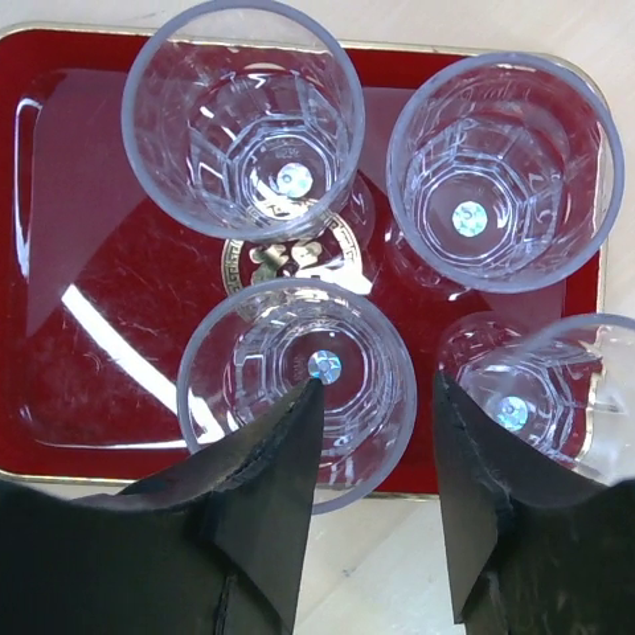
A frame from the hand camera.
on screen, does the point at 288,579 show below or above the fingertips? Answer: Below
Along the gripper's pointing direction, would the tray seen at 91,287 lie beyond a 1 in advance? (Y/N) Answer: Y
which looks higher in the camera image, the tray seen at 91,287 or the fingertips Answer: The tray seen at 91,287
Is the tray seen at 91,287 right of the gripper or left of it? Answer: Left
